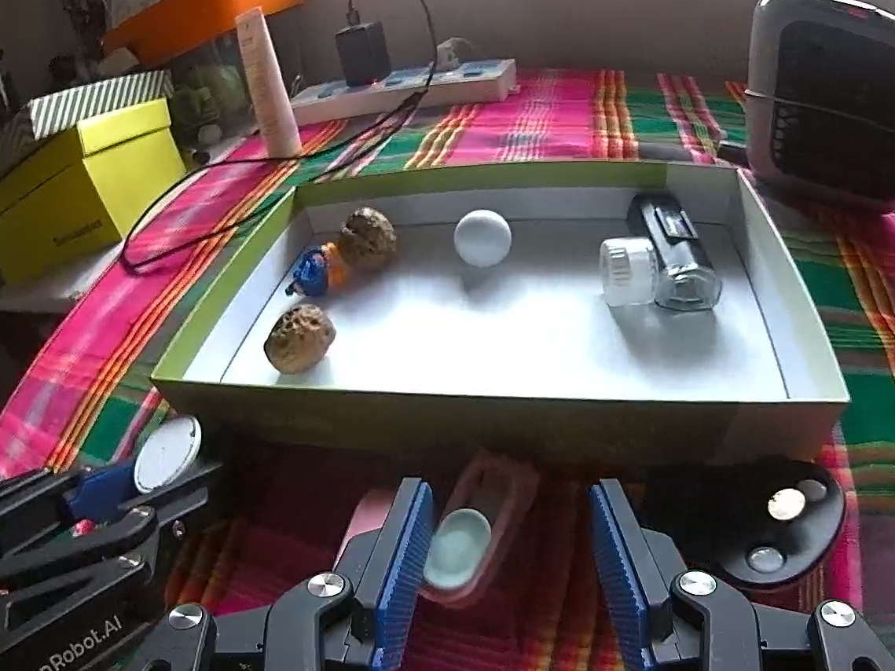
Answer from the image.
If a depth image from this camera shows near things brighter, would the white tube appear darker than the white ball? Yes
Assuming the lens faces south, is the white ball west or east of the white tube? West
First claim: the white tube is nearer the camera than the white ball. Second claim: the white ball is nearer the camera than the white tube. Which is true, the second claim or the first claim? The second claim
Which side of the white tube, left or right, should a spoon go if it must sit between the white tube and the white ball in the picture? Right
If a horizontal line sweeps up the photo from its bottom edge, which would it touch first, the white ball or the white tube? The white ball
